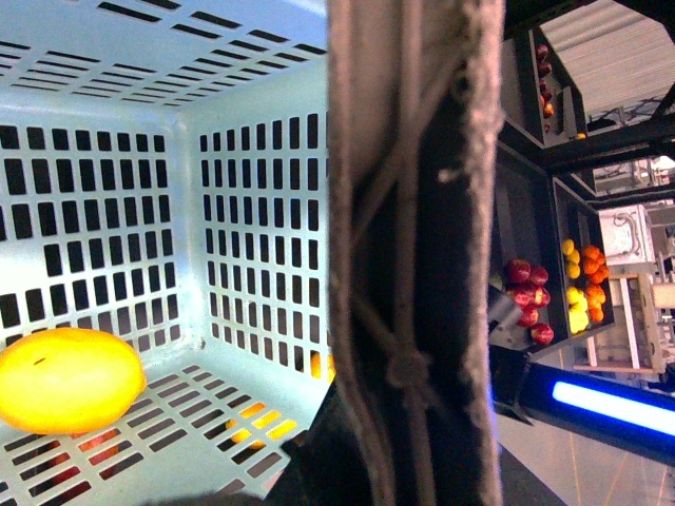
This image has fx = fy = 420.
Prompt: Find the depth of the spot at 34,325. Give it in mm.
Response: 270 mm

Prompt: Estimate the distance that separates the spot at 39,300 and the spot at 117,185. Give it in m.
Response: 0.092 m

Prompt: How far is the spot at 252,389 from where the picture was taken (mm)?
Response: 317 mm

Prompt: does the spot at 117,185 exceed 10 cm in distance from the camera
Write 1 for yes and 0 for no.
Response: 1

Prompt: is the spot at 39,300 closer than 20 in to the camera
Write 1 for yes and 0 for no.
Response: 1

